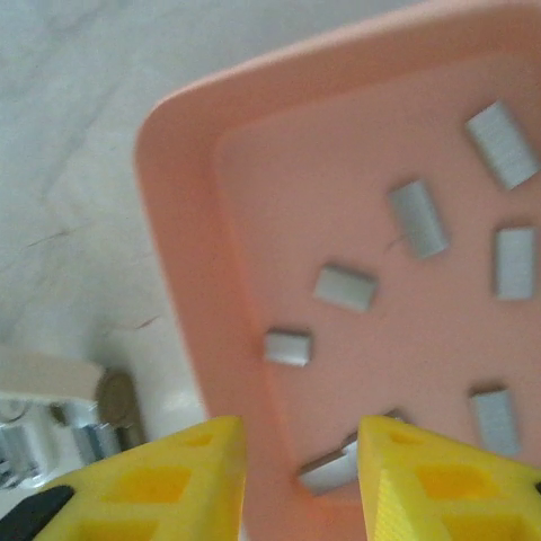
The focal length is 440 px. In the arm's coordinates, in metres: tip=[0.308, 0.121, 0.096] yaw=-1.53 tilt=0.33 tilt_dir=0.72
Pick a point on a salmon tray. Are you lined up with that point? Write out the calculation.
Salmon tray: at (179, 271)
Going straight down, the gripper lands at: (344, 319)
Offset right in the image ≈ -0.051 m
Offset up in the image ≈ 0.025 m
Image right, in the arm's axes = (cos(yaw), sin(yaw)) = (cos(-1.53), sin(-1.53)) = (0.041, -0.999)
Image up, in the arm's axes = (-sin(yaw), cos(yaw)) = (0.999, 0.041)
Move = offset right × image right + offset up × image up = -0.051 × (0.041, -0.999) + 0.025 × (0.999, 0.041) = (0.023, 0.052) m
Goal = tip + move = (0.308, 0.121) + (0.023, 0.052) = (0.331, 0.173) m
Length of the move = √(0.023² + 0.052²) = 0.057 m
Lined up (within 0.02 m)? 0.057 ≥ 0.02, so no
